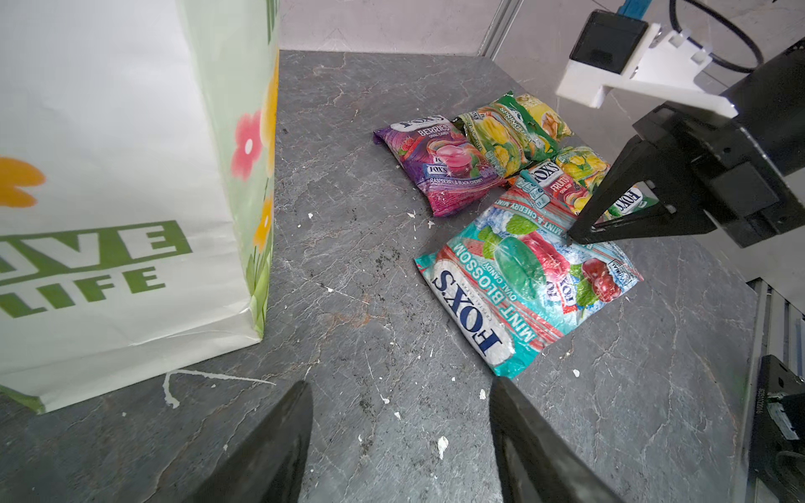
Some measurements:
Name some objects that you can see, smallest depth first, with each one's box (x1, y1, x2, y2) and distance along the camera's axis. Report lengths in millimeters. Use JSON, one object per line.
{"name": "white paper bag", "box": [0, 0, 278, 412], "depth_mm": 77}
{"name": "purple candy bag", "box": [374, 115, 504, 217], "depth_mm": 344}
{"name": "green yellow candy bag", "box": [455, 92, 558, 177], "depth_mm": 419}

